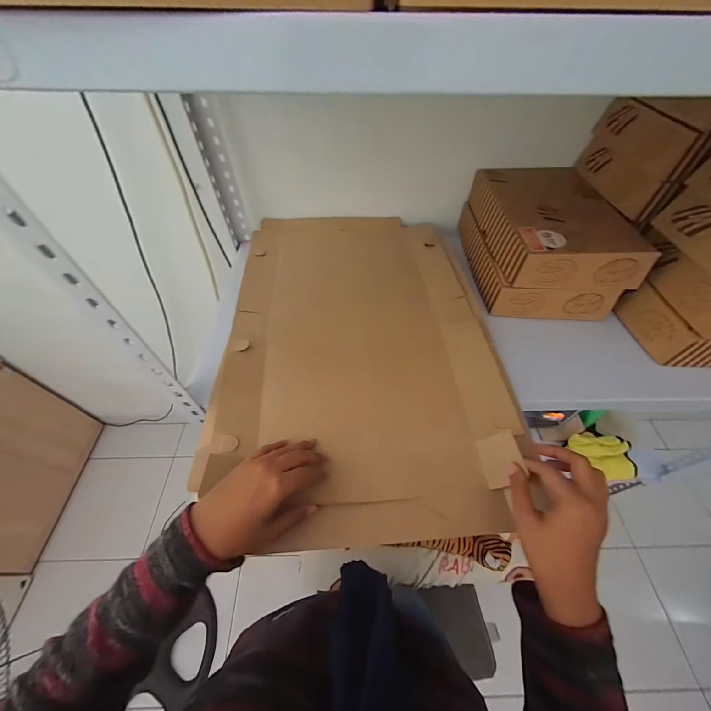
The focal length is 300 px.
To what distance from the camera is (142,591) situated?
0.763 feet

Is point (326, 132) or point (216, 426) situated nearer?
point (216, 426)

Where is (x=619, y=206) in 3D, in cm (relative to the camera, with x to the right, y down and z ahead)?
(42.2, -23.9, 48.2)

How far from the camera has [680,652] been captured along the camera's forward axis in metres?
1.029

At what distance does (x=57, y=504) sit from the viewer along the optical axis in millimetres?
1282

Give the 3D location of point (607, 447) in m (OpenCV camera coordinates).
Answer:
(0.618, 0.225, 0.738)

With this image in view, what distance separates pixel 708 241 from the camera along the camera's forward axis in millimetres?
392

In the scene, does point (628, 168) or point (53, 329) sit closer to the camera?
point (628, 168)

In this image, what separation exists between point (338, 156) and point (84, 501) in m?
1.735

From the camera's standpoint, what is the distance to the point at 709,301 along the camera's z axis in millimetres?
391

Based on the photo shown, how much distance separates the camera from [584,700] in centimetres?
22.9

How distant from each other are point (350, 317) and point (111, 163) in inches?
20.04

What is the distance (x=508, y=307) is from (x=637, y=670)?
5.058 ft

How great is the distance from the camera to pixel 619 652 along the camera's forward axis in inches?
44.56

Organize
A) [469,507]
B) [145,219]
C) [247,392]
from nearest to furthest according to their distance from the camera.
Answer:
1. [469,507]
2. [247,392]
3. [145,219]

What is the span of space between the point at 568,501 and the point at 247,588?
128.8cm

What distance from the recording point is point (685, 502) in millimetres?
1334

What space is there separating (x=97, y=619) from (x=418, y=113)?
818 mm

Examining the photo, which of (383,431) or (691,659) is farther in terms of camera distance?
(691,659)

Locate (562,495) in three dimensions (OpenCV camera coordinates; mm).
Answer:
(184, 124, 268)

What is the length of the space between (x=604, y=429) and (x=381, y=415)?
68.7 cm

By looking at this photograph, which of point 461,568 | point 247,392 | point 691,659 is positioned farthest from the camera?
point 691,659

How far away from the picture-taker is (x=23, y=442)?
3.778ft
